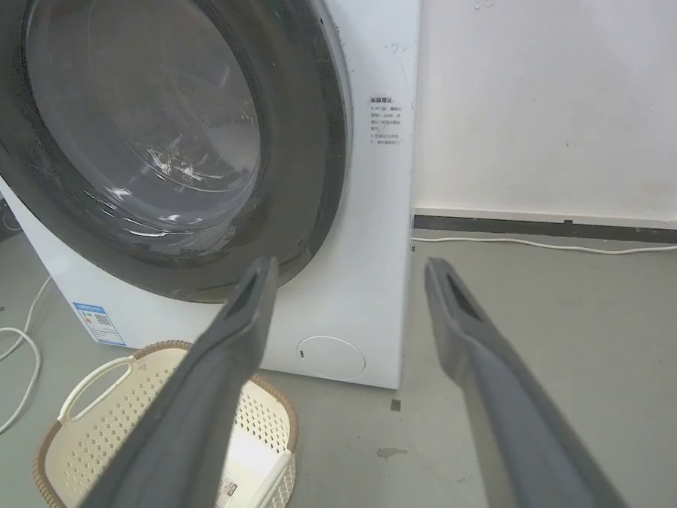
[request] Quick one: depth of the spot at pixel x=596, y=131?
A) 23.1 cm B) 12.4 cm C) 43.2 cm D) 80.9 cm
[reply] D
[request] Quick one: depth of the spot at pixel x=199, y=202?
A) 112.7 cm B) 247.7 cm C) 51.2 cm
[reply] C
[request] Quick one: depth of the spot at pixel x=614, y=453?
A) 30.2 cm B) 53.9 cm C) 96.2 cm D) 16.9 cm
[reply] B
